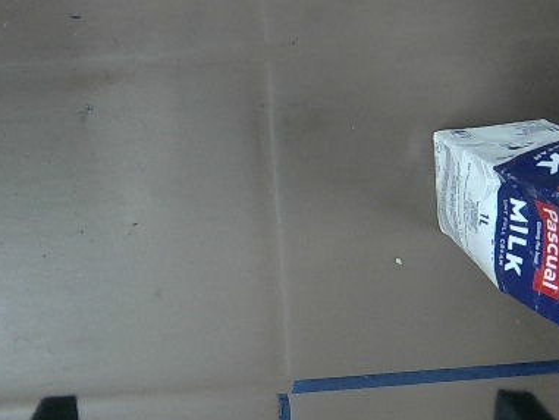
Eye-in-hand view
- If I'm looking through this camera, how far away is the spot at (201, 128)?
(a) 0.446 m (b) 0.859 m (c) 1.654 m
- (a) 0.446 m
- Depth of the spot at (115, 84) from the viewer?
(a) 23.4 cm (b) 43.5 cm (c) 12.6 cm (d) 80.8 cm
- (b) 43.5 cm
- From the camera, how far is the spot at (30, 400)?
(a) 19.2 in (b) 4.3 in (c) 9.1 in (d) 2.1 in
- (a) 19.2 in
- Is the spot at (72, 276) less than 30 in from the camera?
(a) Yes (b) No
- (a) Yes
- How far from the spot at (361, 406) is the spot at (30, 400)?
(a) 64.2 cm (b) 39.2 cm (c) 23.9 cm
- (c) 23.9 cm
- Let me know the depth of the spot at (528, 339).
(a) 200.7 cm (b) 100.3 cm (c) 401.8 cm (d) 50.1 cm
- (d) 50.1 cm
